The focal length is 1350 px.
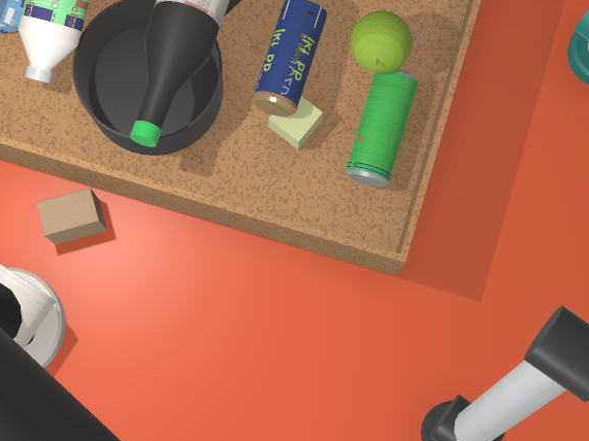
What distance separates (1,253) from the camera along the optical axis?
5.238ft

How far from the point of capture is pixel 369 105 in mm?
1583

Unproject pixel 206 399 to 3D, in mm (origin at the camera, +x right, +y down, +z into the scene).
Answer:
(-102, 209, 1571)

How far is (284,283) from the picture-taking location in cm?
159.4

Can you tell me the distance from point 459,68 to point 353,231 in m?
0.23

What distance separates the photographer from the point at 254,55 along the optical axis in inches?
64.39

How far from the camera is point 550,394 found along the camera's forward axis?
1.17 m

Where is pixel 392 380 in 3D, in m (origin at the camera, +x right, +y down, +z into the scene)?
(0.115, 0.188, 1.577)

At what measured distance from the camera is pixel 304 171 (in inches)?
63.50

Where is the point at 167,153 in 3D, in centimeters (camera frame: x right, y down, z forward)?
(-15.1, -8.0, 160.7)

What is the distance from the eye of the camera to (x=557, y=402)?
1575 mm

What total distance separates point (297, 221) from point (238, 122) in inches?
5.49

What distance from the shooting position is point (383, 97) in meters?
1.57

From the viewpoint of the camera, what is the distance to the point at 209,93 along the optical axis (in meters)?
1.62
